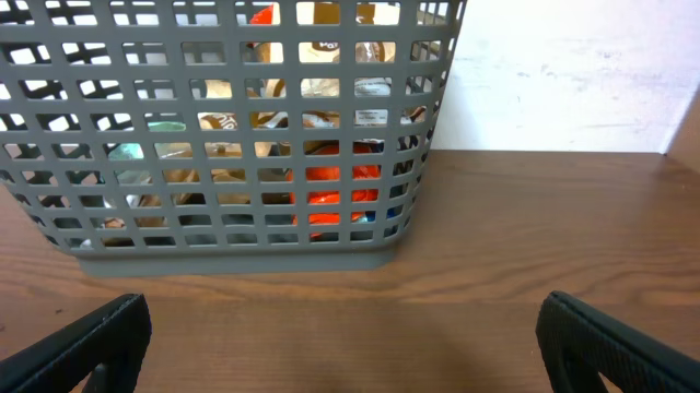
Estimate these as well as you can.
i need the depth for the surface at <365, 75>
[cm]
23.6 centimetres

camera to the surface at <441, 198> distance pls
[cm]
48.3 centimetres

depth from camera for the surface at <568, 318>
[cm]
7.8 centimetres

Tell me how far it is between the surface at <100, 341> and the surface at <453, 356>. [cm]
26.0 centimetres

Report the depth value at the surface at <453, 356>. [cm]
27.5 centimetres

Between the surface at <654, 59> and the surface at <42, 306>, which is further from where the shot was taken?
the surface at <654, 59>

